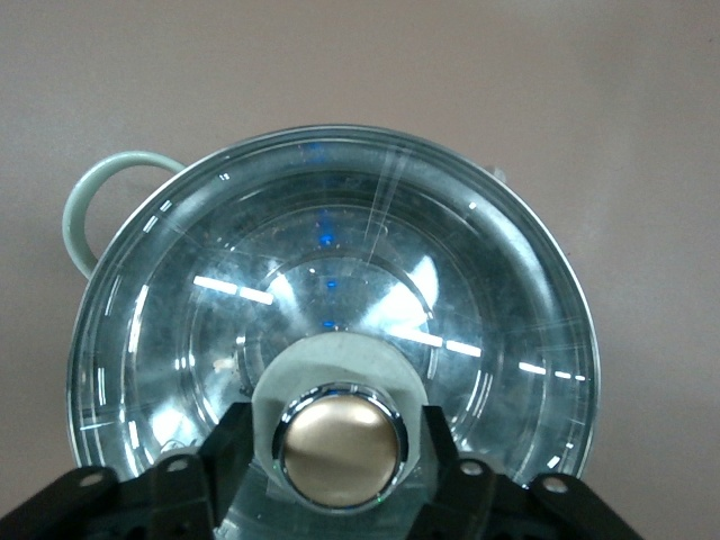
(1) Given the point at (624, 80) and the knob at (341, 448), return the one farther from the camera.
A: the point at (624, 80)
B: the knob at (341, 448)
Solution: A
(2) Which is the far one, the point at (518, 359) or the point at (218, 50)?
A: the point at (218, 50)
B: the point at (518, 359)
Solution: A
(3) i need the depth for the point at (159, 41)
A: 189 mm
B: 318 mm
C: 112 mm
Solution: B
